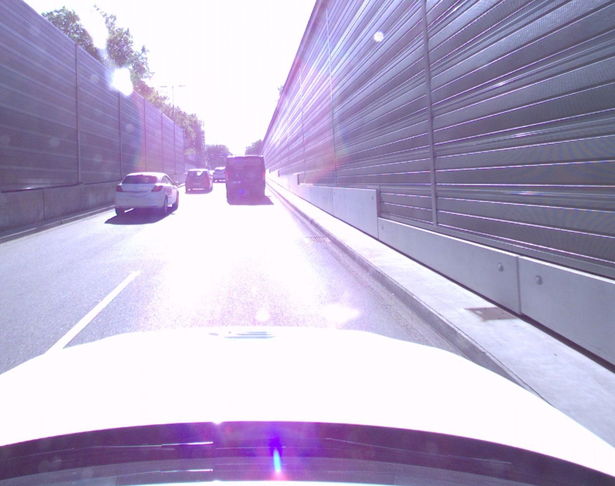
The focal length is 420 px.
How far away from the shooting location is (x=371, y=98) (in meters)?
7.82

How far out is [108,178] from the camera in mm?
16280

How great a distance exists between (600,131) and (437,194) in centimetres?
257

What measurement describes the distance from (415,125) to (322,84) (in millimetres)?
7182

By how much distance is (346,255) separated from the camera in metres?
7.54

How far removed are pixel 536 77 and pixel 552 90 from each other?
23 cm

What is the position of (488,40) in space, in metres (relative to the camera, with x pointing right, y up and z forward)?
(1.75, 1.98, 4.16)

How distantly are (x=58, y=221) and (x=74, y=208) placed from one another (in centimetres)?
228

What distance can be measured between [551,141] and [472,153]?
1.13m

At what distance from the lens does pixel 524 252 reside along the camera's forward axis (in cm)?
416

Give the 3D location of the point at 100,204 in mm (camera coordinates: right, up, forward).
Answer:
(-8031, 1386, 14979)

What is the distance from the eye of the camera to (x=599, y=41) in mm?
3001

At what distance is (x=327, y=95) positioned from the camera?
462 inches

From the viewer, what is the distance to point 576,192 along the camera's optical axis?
3.44 metres

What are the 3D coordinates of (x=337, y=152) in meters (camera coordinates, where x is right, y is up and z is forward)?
(0.74, 2.41, 11.16)

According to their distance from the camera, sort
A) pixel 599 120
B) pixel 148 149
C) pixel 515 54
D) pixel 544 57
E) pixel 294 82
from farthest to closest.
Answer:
pixel 148 149 → pixel 294 82 → pixel 515 54 → pixel 544 57 → pixel 599 120

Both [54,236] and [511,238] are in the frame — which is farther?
[54,236]

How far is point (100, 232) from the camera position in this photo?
378 inches

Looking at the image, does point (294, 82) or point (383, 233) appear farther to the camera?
point (294, 82)

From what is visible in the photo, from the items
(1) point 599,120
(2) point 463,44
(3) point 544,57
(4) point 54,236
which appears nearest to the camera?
(1) point 599,120

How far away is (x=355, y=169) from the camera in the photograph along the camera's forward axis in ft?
31.2

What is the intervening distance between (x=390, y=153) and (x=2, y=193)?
8629 mm

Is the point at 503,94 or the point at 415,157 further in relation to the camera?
the point at 415,157
